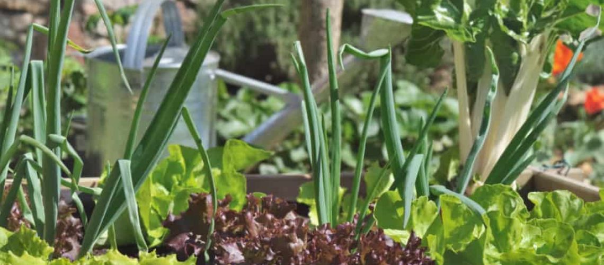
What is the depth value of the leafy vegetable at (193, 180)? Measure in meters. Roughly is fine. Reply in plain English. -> The leafy vegetable at (193, 180) lies at roughly 2.05 m from the camera.
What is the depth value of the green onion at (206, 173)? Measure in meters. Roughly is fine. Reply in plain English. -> The green onion at (206, 173) lies at roughly 1.81 m from the camera.
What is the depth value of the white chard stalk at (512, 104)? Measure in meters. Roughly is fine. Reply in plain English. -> The white chard stalk at (512, 104) lies at roughly 2.18 m from the camera.
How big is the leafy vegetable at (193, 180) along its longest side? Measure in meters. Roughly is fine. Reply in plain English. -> At full length, the leafy vegetable at (193, 180) measures close to 0.21 m.
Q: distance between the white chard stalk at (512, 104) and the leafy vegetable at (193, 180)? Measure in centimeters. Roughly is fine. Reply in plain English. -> The distance of the white chard stalk at (512, 104) from the leafy vegetable at (193, 180) is about 52 cm.
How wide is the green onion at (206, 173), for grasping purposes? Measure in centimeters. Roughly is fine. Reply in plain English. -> Measured across, the green onion at (206, 173) comes to 1 cm.
